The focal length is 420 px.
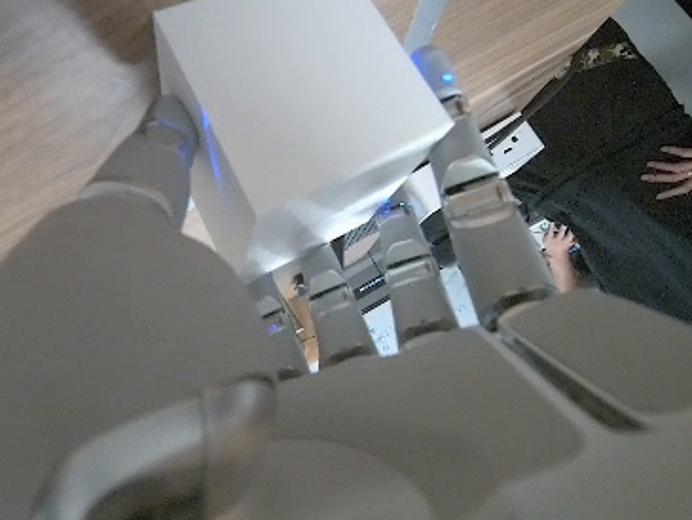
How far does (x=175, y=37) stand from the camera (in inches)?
4.22

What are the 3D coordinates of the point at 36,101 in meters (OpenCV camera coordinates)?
(-0.092, -0.044, 0.108)

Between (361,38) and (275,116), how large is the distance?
36mm

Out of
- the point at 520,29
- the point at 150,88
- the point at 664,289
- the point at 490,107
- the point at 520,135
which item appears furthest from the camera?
the point at 664,289

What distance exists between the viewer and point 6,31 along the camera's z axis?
0.09 metres

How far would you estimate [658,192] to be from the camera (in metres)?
1.24

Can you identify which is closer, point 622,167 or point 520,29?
point 520,29

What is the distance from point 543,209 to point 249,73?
143.9 centimetres

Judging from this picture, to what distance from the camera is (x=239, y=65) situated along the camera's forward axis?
11.0 cm

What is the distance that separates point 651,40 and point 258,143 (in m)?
1.72

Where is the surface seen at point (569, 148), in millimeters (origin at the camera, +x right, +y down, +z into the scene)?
(582, -279, 1299)

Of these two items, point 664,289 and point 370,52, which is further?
point 664,289

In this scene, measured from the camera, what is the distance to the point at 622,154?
4.125 feet

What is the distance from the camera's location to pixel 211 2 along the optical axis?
4.51 inches

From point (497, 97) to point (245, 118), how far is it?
1.163ft

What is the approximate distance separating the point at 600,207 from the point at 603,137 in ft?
0.55

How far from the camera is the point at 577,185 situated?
1.30m

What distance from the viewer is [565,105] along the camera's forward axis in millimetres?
1306

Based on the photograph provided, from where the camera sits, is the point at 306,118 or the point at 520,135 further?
the point at 520,135

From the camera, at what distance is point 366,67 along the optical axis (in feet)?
0.39

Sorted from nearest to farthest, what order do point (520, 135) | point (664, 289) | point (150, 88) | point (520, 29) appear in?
point (150, 88)
point (520, 29)
point (520, 135)
point (664, 289)

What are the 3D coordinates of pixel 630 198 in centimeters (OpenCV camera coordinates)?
(69.0, -14.5, 124.4)
